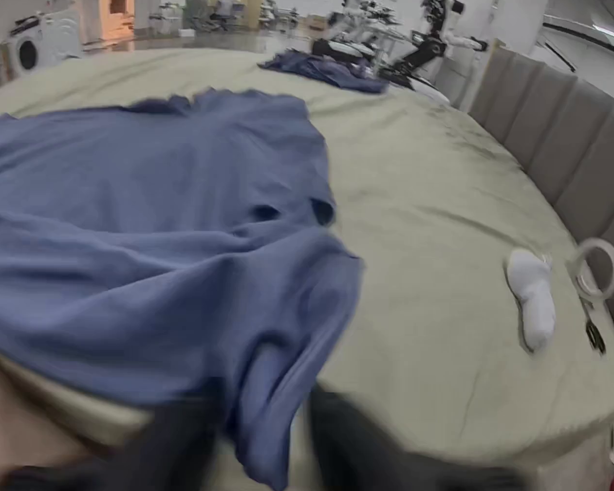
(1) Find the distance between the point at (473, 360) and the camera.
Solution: It's about 7.2 in away.
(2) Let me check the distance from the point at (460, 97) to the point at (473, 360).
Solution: My estimate is 147.8 in.
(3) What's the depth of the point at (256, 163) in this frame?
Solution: Close to 11.2 in.
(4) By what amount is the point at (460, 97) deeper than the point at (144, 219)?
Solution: Something like 104.0 in.
